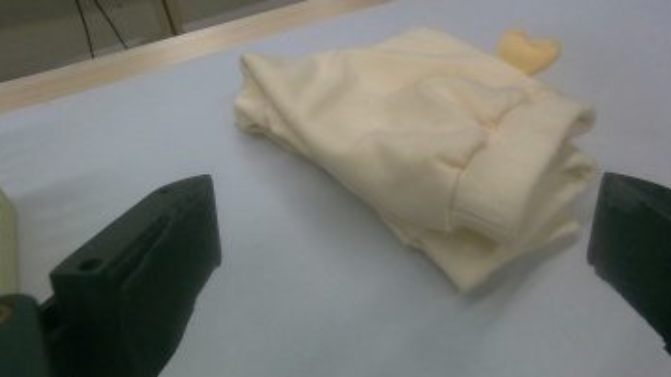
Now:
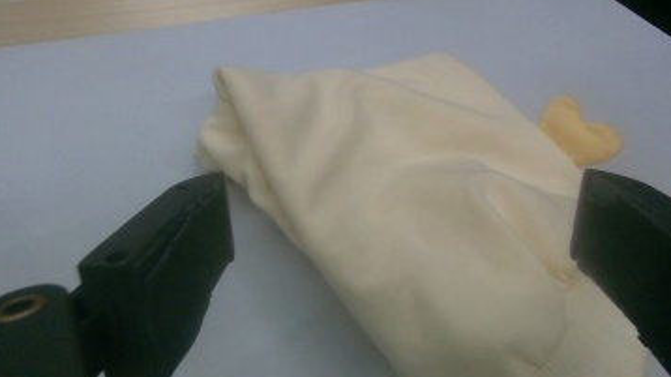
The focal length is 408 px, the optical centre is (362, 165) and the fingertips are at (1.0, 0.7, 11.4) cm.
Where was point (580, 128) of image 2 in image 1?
[525, 47]
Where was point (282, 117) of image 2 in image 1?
[289, 77]
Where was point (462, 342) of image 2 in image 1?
[408, 162]
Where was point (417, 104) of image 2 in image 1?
[393, 57]
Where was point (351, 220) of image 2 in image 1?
[339, 123]
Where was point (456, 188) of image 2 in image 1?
[413, 91]
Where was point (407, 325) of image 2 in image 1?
[375, 168]
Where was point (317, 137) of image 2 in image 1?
[315, 85]
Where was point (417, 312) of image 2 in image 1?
[380, 156]
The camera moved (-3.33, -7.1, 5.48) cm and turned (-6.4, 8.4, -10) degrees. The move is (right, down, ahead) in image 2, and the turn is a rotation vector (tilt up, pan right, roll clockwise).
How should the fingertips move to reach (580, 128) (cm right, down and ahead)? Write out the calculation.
Match in image 1: (525, 47)
Lens distortion: small
With the camera's turn undone = (525, 47) rotated by (6.4, -8.4, 10) degrees = (485, 28)
Parallax in y = 28 - 128 = -100 px
Pixels from centre = 28 - 165 = -137 px
Depth = (focal length × move down - pixels from centre × move ahead) / parallax = (408 × (-7.1) - (-137) × 5.48) / (-100) = (-2896.8 - (-750.76)) / (-100) = -2146.04 / (-100) = 21.5 cm
Right of the camera = (x - centre x) × depth / focal length = (580 - 362) × 21.5 / 408 = 11.5 cm
Down from the camera = (y - centre y) × depth / focal length = (128 - 165) × 21.5 / 408 = -1.9 cm
From the fingertips = (right, down, depth) - fingertips = (11.5, -1.9, 21.5) - (1.0, 0.7, 11.4) = (10.5, -2.6, 10.1) cm
If I closed now, would that point be between the fingertips? no
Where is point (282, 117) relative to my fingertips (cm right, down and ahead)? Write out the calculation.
Match in image 1: (289, 77)
Lens distortion: small
With the camera's turn undone = (289, 77) rotated by (6.4, -8.4, 10) degrees = (244, 6)
Parallax in y = 6 - 117 = -111 px
Pixels from centre = 6 - 165 = -159 px
Depth = (focal length × move down - pixels from centre × move ahead) / parallax = (408 × (-7.1) - (-159) × 5.48) / (-111) = (-2896.8 - (-871.32)) / (-111) = -2025.48 / (-111) = 18.2 cm
Right of the camera = (x - centre x) × depth / focal length = (282 - 362) × 18.2 / 408 = -3.6 cm
Down from the camera = (y - centre y) × depth / focal length = (117 - 165) × 18.2 / 408 = -2.1 cm
From the fingertips = (right, down, depth) - fingertips = (-3.6, -2.1, 18.2) - (1.0, 0.7, 11.4) = (-4.6, -2.8, 6.8) cm
If I closed now, would that point be between the fingertips? no
